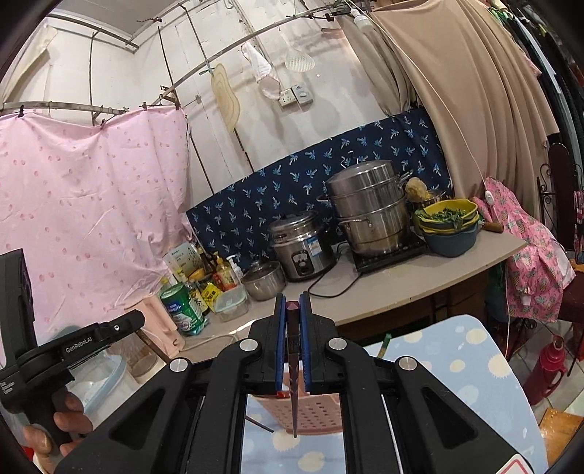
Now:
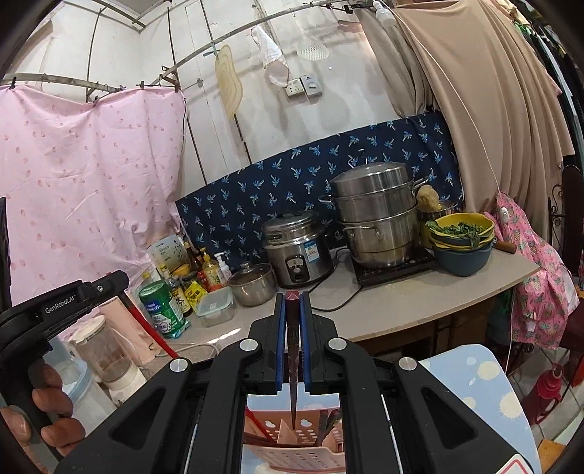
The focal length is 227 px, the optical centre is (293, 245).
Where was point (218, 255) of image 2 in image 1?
[230, 258]
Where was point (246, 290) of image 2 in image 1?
[257, 285]
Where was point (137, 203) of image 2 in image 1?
[151, 215]
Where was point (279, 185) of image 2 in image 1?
[281, 189]
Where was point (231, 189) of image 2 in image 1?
[237, 196]
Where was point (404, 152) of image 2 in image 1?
[393, 149]
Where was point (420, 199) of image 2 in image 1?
[409, 190]
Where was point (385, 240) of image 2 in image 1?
[378, 230]
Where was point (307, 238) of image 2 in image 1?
[309, 234]
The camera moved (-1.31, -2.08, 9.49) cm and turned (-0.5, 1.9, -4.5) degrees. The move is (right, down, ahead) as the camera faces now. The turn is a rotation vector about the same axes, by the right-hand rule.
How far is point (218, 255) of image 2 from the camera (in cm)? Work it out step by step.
Match in image 1: (230, 258)
Lens distortion: small
With the camera's turn undone = (230, 258) rotated by (0.5, -1.9, 4.5) degrees = (221, 251)
Shift in y = 251 - 255 = -4 px, too small to triangulate
Depth by eye ~ 110.3 cm
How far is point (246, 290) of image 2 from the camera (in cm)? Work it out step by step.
Match in image 1: (257, 285)
Lens distortion: small
With the camera's turn undone = (257, 285) rotated by (0.5, -1.9, 4.5) degrees = (246, 280)
Shift in y = 280 - 290 = -10 px
Pixels from centre = 280 - 245 = 35 px
Depth = (focal length * move down - pixels from centre * move ahead) / shift = (227 * (-2.08) - 35 * 9.49) / (-10) = (-472.16 - 332.15) / (-10) = -804.31 / (-10) = 80.4 cm
